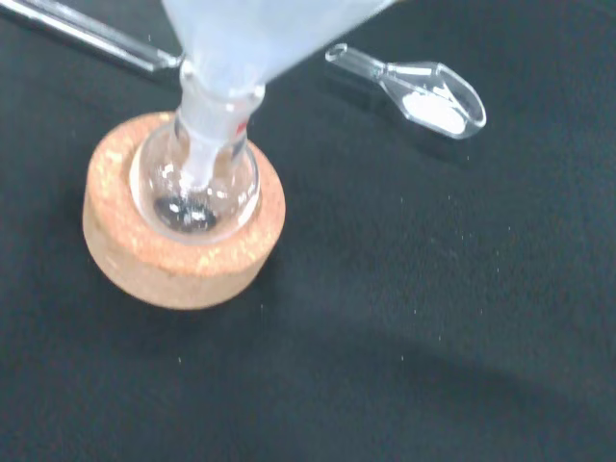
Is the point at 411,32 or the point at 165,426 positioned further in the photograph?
the point at 411,32

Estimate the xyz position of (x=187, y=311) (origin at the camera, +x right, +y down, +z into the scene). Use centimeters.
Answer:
(-5.0, 3.2, 23.9)

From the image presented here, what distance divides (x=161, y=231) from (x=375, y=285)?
0.112 metres

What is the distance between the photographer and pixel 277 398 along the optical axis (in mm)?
234

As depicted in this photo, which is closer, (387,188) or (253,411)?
(253,411)

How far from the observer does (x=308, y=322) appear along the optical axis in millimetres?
258

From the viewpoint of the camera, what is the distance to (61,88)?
0.272 metres

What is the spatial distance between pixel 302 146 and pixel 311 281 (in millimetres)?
81

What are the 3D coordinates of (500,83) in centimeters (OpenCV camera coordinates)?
(13.5, -10.6, 42.1)

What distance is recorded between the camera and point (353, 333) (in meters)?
0.264

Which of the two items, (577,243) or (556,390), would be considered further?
(577,243)

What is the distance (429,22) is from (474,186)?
14.7 centimetres

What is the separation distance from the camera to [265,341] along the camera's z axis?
24.5 centimetres

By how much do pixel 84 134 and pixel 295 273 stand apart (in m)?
0.113

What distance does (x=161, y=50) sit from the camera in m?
0.305

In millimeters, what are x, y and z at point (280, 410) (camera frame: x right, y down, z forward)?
(-12, 70, 232)

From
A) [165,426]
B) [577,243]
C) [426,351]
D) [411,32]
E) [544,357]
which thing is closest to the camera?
[165,426]

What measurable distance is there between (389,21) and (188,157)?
9.79 inches

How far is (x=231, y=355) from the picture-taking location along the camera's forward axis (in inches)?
9.30

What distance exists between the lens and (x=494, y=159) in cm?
37.2

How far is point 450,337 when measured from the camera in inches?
11.17

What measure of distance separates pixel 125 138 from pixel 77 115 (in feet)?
0.161

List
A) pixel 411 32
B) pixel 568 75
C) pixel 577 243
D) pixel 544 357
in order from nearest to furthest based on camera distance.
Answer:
pixel 544 357 < pixel 577 243 < pixel 411 32 < pixel 568 75
